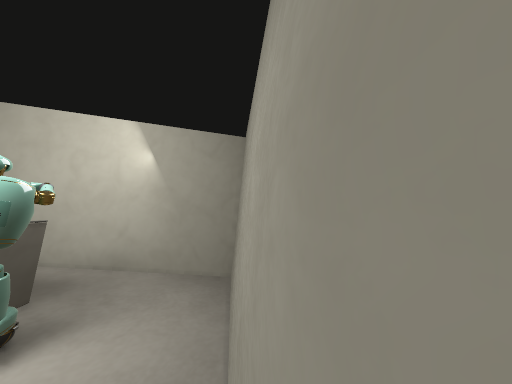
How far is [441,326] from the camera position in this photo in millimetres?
79

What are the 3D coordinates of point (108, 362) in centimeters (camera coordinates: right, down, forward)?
(-102.4, 118.4, 127.0)

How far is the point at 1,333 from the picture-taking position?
3.954 ft

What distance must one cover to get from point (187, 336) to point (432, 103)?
211.0 centimetres

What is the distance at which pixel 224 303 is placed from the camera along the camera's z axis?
7.296ft

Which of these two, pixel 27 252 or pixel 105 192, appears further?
pixel 105 192

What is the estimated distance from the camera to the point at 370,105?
13.8cm

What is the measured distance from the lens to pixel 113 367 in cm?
123.6

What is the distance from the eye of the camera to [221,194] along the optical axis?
324.9cm

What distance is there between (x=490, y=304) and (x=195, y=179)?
11.040ft

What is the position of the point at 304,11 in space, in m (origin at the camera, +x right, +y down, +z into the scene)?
(0.093, -0.345, 0.350)

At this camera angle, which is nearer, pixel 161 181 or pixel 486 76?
pixel 486 76

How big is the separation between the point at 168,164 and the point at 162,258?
1.586m

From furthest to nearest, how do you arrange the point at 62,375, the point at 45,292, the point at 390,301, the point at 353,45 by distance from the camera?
the point at 45,292 > the point at 62,375 > the point at 353,45 > the point at 390,301

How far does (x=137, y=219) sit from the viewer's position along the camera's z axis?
3033mm

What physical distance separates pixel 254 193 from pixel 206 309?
1850mm

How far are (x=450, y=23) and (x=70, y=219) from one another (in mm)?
4181

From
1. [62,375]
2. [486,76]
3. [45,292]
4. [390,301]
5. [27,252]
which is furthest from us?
[45,292]

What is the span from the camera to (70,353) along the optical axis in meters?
1.312

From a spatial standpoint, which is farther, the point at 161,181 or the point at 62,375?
the point at 161,181

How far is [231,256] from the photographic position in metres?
3.163

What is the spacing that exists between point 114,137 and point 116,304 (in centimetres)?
259.1

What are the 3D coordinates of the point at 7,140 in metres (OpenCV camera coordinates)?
(-3.951, -0.819, 2.908)
